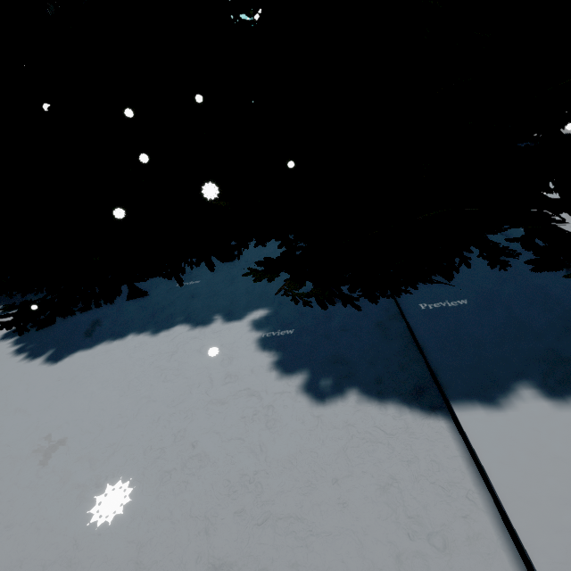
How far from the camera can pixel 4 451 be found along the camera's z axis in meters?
3.62

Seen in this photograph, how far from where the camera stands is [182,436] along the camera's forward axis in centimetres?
326

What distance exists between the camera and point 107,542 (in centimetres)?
247

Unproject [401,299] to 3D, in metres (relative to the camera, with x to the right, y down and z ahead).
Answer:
(1.81, 0.22, 4.46)

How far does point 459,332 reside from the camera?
359 cm

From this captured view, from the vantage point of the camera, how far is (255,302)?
18.5 ft

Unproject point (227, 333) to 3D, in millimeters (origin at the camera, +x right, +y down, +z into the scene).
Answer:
(-1008, 824, 4926)

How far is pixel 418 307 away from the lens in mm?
4195

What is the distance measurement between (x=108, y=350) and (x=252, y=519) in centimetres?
420

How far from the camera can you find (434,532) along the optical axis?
2.09 m

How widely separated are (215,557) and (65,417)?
3.04 metres

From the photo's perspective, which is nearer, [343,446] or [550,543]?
[550,543]

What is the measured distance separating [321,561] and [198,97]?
6.10 metres

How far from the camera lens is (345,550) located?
2.10 m

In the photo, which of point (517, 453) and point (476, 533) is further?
point (517, 453)

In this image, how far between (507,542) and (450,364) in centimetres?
154

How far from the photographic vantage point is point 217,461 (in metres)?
2.91

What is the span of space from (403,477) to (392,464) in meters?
0.13

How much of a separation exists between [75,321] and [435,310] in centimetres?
752

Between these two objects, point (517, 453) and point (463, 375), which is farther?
point (463, 375)

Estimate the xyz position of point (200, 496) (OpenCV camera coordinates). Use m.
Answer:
(-0.79, 1.96, 2.65)

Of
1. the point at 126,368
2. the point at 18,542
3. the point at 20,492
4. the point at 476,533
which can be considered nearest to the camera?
the point at 476,533

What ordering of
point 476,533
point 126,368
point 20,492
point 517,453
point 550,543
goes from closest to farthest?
point 550,543 < point 476,533 < point 517,453 < point 20,492 < point 126,368
